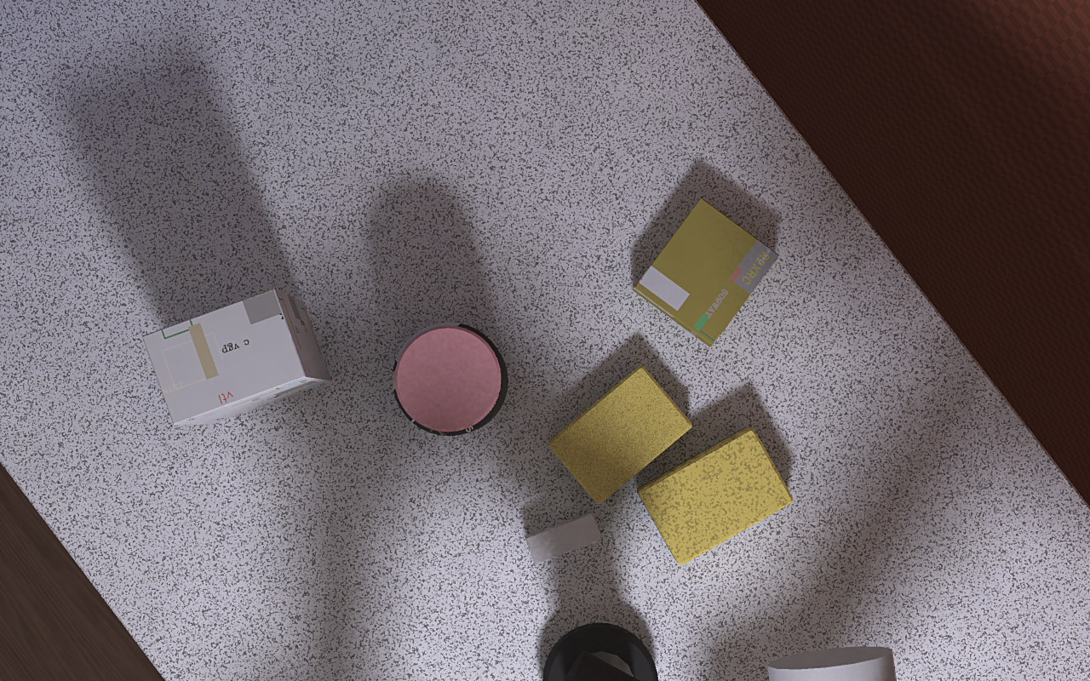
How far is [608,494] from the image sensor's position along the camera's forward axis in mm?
1419

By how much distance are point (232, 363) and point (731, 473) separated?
0.381m

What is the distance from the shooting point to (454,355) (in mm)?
1343

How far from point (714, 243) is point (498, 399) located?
208mm

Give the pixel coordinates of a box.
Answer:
(236, 358)

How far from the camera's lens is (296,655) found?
56.79 inches

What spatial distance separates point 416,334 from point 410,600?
21.9 centimetres

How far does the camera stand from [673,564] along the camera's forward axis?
144.5 cm

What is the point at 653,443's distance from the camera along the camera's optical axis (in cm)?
142.0

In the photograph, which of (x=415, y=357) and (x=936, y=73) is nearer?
(x=415, y=357)

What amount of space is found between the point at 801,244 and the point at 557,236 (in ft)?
0.618

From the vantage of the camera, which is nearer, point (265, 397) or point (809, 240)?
point (265, 397)

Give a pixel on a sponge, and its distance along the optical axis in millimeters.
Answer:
(714, 495), 1408 millimeters

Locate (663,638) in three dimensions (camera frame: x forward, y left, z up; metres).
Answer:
(1.443, -0.091, -0.228)

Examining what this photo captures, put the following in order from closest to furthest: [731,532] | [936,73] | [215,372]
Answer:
[215,372]
[731,532]
[936,73]

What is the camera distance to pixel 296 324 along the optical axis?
4.432 feet

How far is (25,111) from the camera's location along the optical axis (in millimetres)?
1459

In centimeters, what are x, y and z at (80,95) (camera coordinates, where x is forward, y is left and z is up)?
(145.9, 35.9, 18.9)

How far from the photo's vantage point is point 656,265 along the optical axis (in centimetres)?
142.4
